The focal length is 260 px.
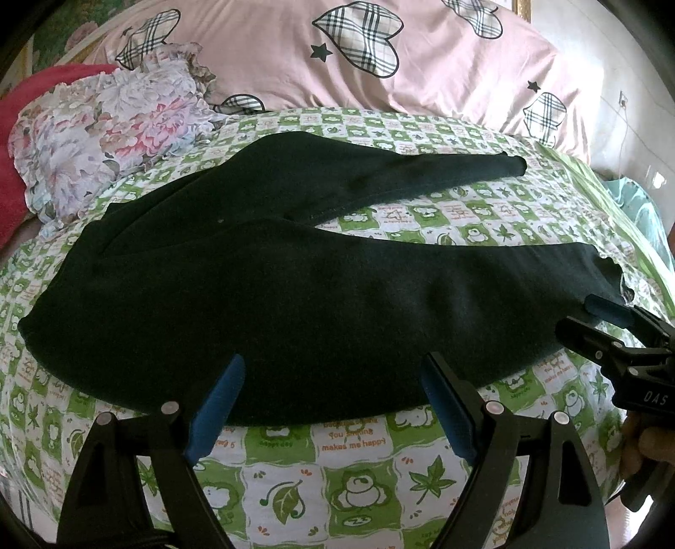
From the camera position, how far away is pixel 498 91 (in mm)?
417

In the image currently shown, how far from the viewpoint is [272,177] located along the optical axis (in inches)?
9.76

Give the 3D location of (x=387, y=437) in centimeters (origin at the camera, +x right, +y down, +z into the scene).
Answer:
(3.1, 8.4, 12.3)

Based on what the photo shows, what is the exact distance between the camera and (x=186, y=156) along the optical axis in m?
0.353

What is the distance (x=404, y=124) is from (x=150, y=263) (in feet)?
1.644

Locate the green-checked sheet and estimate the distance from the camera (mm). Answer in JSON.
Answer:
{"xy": [359, 477], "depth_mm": 108}

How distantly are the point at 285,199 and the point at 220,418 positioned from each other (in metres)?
0.213

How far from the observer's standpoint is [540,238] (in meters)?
0.233

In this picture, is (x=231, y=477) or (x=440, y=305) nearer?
(x=231, y=477)

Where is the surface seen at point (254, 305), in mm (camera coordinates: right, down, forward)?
(-49, 14, 158)

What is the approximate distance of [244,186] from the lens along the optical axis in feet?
0.773

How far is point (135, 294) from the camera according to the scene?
0.157 meters

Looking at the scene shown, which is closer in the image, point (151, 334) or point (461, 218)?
point (151, 334)

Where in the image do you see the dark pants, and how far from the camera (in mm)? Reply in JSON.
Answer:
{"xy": [295, 304], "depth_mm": 160}

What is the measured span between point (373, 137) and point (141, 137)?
1.338 feet

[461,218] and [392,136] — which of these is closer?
[461,218]

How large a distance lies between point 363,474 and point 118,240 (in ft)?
0.929

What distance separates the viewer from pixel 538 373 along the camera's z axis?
0.444 ft

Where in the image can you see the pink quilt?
[380,55]

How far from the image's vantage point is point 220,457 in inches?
4.30
